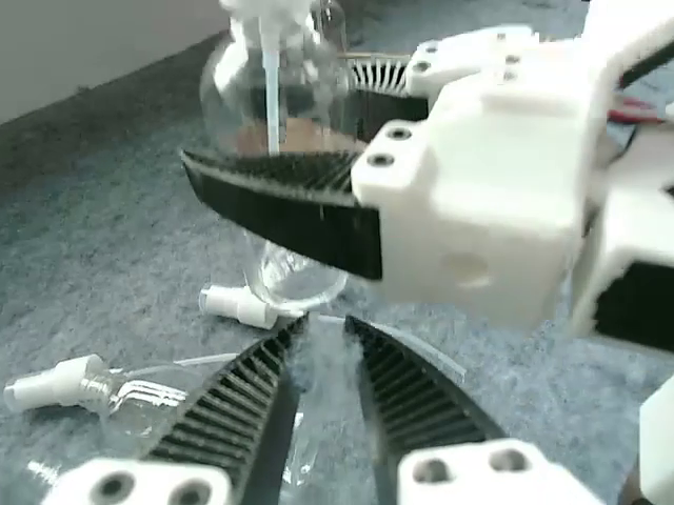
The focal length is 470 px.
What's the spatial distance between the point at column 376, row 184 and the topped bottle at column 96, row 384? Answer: 8.1 in.
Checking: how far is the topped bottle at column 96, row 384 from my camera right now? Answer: 9.2 in.
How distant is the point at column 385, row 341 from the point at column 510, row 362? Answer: 6.1 in.
